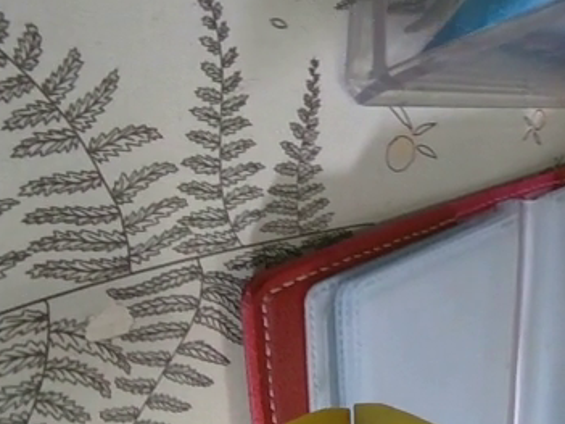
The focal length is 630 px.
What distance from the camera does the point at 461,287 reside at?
0.139 meters

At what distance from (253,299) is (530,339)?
0.303ft

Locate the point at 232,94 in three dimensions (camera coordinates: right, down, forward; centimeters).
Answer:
(-0.8, -2.0, 10.7)

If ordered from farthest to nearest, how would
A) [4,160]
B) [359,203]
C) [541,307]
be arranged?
[541,307] > [359,203] > [4,160]

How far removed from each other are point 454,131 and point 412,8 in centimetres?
3.1

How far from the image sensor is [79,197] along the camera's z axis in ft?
0.314

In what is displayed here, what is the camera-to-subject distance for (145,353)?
0.355ft

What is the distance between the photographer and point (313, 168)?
0.120 metres

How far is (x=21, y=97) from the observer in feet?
0.290

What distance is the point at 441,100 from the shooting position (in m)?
0.138

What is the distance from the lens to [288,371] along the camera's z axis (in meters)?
0.118

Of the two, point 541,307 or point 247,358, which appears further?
point 541,307

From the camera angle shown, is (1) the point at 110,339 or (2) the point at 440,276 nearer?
(1) the point at 110,339

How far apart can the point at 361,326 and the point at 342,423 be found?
39 mm

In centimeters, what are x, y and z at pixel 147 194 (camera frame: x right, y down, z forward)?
(-2.1, -0.3, 10.2)

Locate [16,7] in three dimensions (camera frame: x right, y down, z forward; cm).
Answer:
(-3.5, -2.7, 8.6)

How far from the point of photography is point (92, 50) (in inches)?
3.63

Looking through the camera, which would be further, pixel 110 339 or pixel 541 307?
pixel 541 307

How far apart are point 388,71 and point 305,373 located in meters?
0.062

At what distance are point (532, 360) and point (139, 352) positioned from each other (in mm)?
112

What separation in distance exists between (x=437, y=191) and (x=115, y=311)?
0.077m

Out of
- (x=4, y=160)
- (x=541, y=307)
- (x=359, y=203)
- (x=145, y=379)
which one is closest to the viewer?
(x=4, y=160)

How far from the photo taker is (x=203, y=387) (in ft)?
0.383
